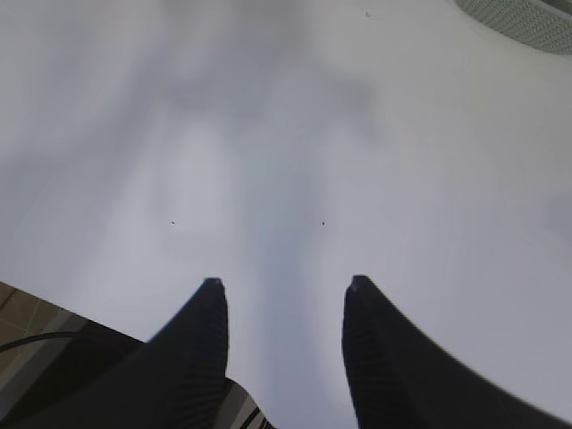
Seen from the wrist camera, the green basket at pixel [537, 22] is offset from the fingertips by 7.5 in to the right.
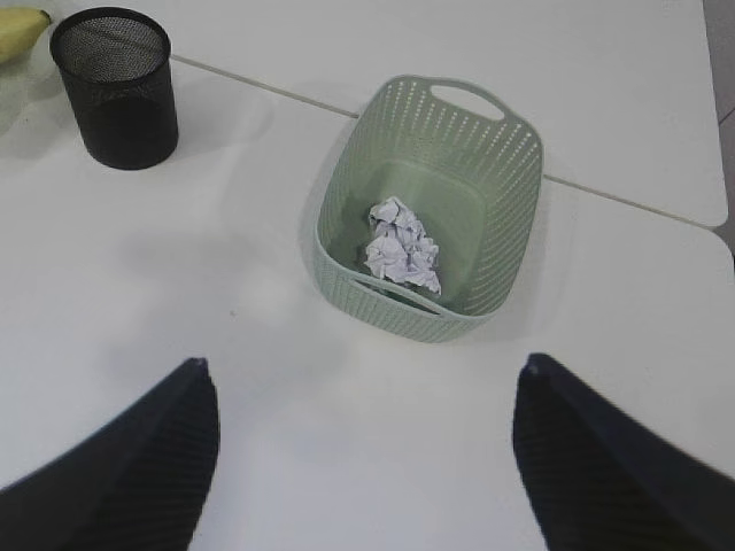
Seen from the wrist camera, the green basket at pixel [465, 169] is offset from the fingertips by 4.1 in to the right.
